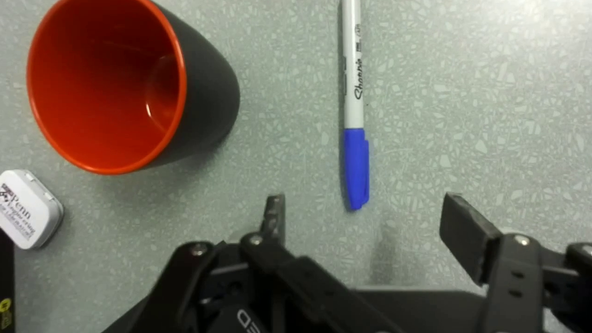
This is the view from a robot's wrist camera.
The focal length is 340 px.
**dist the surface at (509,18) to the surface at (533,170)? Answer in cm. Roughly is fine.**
around 9 cm

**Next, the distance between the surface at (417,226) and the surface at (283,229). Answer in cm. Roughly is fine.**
around 11 cm

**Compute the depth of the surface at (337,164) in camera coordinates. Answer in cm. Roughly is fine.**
around 23 cm

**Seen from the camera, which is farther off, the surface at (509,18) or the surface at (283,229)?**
the surface at (509,18)

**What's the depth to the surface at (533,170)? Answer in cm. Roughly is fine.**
around 20 cm

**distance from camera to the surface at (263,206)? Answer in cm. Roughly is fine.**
around 24 cm

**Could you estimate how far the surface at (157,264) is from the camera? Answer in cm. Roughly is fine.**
around 27 cm

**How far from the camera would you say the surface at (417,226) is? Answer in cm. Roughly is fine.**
around 22 cm

